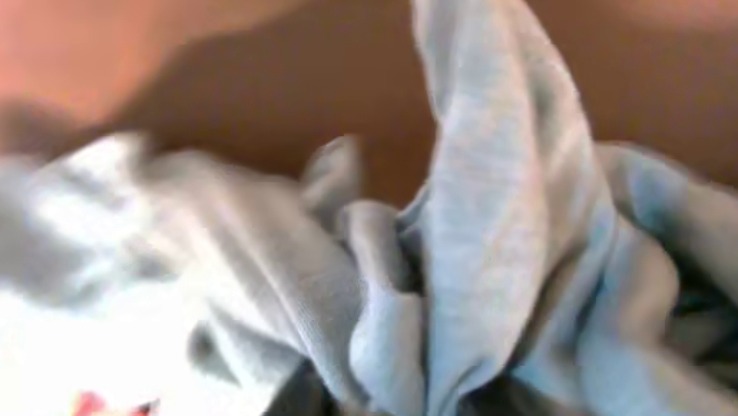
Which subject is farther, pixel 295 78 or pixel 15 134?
pixel 15 134

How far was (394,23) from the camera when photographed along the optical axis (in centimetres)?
13.7

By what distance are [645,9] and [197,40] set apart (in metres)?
0.13

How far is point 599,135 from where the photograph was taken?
0.13 m

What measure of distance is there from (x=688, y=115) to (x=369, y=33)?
0.10m

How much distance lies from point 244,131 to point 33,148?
87 mm

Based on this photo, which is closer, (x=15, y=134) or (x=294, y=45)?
(x=294, y=45)

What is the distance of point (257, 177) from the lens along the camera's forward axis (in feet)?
0.51

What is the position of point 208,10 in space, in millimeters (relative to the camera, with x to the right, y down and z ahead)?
(-50, -62, 147)

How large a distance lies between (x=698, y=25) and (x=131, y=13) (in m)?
0.17

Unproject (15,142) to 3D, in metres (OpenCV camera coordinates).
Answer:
(-0.134, -0.025, 0.180)

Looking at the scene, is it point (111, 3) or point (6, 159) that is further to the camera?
point (6, 159)

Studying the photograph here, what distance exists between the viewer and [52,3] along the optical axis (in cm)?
15.8

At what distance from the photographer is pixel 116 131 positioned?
6.63 inches

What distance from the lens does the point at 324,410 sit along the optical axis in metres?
0.07

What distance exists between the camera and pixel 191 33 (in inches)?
5.95

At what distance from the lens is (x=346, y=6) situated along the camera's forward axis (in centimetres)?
13.8

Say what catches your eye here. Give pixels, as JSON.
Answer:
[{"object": "blue fabric", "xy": [496, 225]}]
